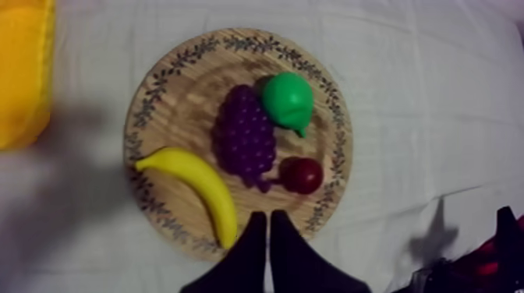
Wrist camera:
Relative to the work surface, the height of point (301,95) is 0.064 m.
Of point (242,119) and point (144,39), point (144,39) is lower.
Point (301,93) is 0.064 m above the work surface.
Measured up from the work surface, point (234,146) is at 0.048 m.
